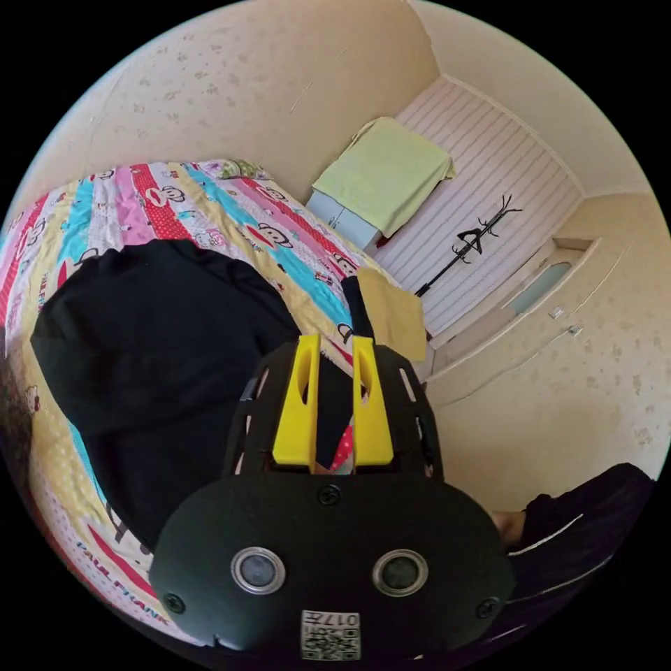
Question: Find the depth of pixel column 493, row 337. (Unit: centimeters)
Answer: The depth is 138.5 centimeters.

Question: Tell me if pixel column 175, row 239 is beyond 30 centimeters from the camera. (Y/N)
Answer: Y

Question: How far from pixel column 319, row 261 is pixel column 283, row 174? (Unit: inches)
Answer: Somewhere around 56.1 inches.

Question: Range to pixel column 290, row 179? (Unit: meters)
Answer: Around 1.520 meters.

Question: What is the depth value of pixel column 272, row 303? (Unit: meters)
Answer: I'd say 0.472 meters.

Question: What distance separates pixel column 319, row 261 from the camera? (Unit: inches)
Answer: Approximately 31.5 inches.

